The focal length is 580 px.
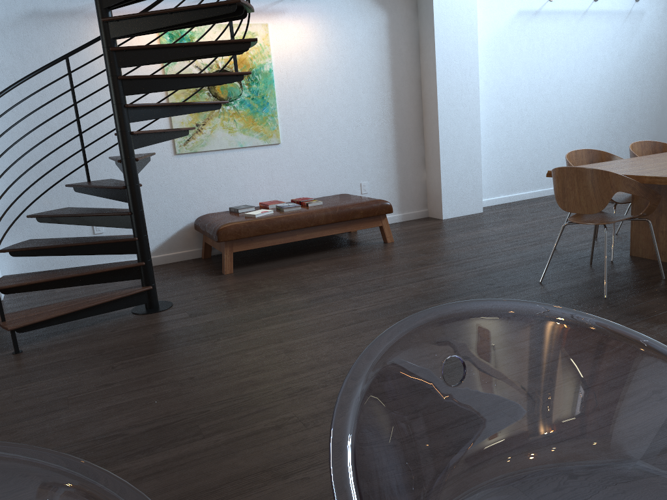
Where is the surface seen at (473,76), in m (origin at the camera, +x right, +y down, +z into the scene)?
(1.62, -2.01, 6.69)

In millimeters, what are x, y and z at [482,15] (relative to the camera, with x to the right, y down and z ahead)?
(1802, -2831, 6964)

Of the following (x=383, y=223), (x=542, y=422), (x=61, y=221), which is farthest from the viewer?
(x=383, y=223)

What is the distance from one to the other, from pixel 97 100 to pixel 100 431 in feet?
12.0

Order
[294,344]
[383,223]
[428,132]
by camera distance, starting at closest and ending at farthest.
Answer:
[294,344], [383,223], [428,132]

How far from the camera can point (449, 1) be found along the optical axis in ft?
20.9

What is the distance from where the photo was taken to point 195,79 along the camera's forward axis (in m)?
4.24

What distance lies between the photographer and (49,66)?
4.55 meters

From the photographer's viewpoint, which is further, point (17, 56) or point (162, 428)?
point (17, 56)

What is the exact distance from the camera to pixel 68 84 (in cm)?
516

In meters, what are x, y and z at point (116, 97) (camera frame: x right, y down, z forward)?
(-1.49, -1.05, 3.96)

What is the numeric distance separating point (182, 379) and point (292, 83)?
3.90 meters

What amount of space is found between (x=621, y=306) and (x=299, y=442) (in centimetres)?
229

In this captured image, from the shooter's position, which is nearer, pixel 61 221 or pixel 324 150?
pixel 61 221

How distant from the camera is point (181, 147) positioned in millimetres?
5662

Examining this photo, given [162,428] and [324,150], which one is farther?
[324,150]

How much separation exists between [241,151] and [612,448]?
5513mm

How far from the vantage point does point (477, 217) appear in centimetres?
679

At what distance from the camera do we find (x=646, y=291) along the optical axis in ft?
12.3

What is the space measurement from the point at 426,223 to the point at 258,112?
227 centimetres

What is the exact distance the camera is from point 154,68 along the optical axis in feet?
17.9

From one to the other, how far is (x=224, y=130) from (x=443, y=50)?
8.62ft

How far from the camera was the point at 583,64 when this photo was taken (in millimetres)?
7794
